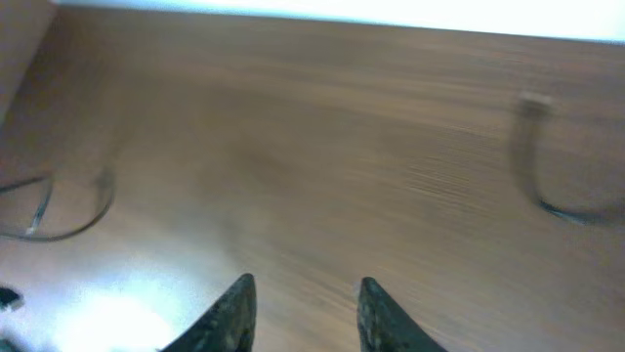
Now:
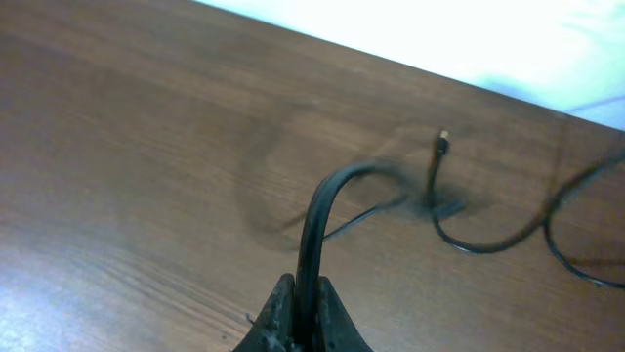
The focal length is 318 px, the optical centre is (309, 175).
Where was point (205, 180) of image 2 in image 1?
[294, 167]
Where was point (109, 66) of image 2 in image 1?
[214, 82]
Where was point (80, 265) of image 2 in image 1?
[203, 243]
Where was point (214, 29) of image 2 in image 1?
[292, 36]
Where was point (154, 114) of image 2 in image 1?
[250, 116]
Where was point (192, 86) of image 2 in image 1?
[278, 88]
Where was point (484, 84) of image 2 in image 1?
[582, 32]
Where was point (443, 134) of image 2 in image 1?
[530, 95]
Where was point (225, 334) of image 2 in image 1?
[319, 301]
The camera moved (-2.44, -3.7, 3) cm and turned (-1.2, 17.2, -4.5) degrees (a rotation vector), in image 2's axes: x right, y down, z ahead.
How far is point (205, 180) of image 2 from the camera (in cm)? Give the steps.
In image 1: (294, 167)
Lens distortion: small
Without the rotation = (294, 167) rotated by (1.2, -17.2, 4.5) degrees = (195, 154)
Parallax in y = 154 − 180 = -26 px
Pixels from centre = 154 − 175 = -21 px
Depth = (focal length × move down − pixels from centre × move ahead) ÷ parallax = (318 × (-3.7) − (-21) × 3) ÷ (-26) = (-1176.6 − (-63)) ÷ (-26) = -1113.6 ÷ (-26) = 42.8 cm
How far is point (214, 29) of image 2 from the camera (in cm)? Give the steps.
In image 1: (292, 36)
Lens distortion: small
Without the rotation = (292, 36) rotated by (1.2, -17.2, 4.5) degrees = (203, 15)
Parallax in y = 15 − 29 = -14 px
Pixels from centre = 15 − 175 = -160 px
Depth = (focal length × move down − pixels from centre × move ahead) ÷ parallax = (318 × (-3.7) − (-160) × 3) ÷ (-14) = (-1176.6 − (-480)) ÷ (-14) = -696.6 ÷ (-14) = 49.8 cm
